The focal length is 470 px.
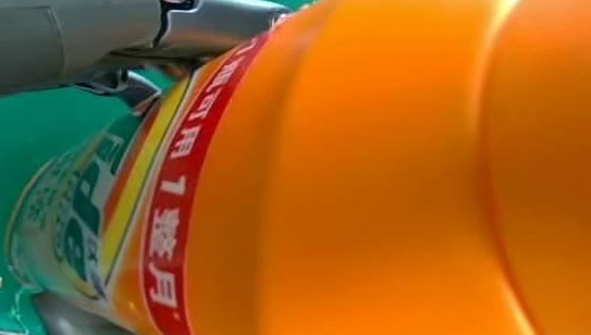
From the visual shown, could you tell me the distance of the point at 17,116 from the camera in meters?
0.232

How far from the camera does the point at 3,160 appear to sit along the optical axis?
227 millimetres

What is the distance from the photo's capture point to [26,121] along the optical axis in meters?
0.235

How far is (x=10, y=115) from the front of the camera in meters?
0.228

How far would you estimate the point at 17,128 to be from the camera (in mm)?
232

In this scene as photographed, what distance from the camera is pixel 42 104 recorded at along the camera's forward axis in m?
0.242
